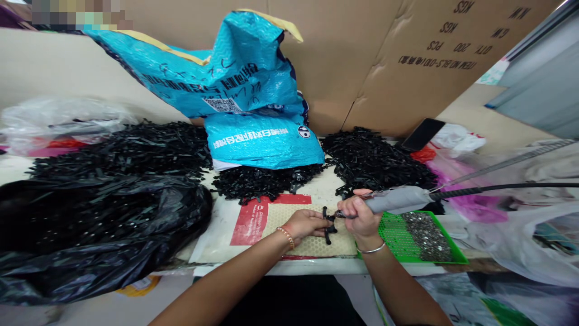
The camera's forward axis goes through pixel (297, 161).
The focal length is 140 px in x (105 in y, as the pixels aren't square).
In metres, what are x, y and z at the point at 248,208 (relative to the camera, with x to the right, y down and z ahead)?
(-0.141, 0.180, 0.410)

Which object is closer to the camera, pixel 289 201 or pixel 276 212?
pixel 276 212

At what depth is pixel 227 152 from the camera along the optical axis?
40.3 cm

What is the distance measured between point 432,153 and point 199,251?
2.838 feet

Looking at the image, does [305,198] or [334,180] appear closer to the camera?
[305,198]

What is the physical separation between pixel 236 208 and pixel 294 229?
0.206 meters

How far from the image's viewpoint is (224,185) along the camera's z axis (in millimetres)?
439

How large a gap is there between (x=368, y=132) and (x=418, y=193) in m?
0.470

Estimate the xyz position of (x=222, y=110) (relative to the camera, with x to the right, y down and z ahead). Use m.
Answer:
(-0.187, -0.170, 0.356)

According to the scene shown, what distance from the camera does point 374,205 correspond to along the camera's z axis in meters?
0.247

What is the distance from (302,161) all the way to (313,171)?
0.077m

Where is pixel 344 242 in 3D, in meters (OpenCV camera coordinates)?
(0.115, 0.262, 0.346)

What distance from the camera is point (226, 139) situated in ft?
1.309

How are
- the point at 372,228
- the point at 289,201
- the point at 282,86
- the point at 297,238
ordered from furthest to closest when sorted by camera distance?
the point at 289,201 → the point at 282,86 → the point at 297,238 → the point at 372,228

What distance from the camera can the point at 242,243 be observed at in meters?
0.344

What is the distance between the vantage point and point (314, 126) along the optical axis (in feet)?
2.021

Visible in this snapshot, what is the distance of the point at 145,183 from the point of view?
1.118ft

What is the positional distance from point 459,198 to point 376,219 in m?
0.365

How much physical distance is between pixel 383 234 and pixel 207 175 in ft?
1.899

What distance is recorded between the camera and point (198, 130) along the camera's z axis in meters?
0.551

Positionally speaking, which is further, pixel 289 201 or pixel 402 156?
pixel 402 156

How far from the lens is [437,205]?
442 mm

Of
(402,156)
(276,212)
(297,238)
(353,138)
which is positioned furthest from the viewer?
(353,138)
